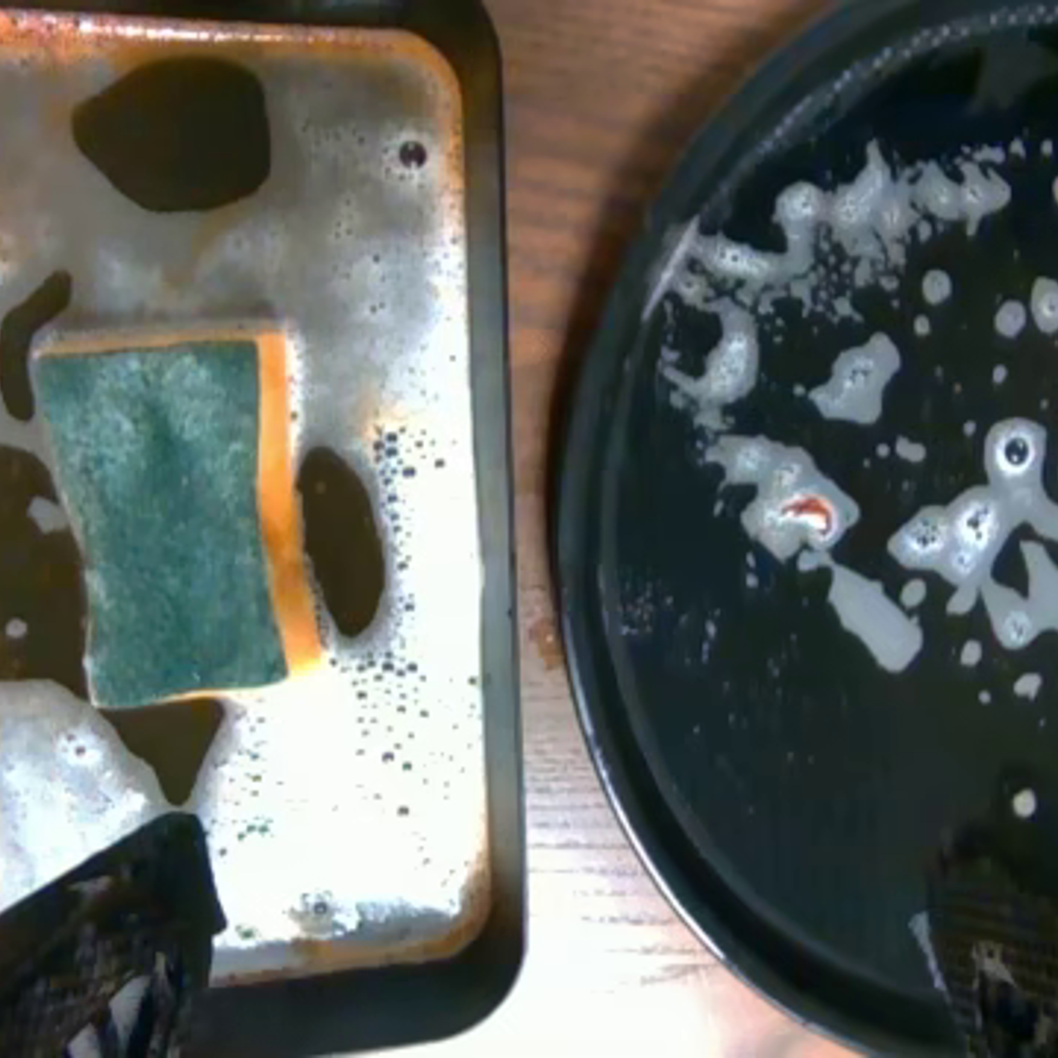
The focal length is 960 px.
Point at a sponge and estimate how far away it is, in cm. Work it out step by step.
Position in the image: (160, 395)
Endpoints: (72, 522), (294, 498)
Apparent size = √((294 - 72)² + (522 - 498)²) = 223 px
True size ≈ 5.2 cm
Distance from the camera = focal length · true size / apparent size = 960 · 5.2 / 223 = 22.4 cm
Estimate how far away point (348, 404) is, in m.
0.255
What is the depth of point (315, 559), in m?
0.256
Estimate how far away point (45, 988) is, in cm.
6.7
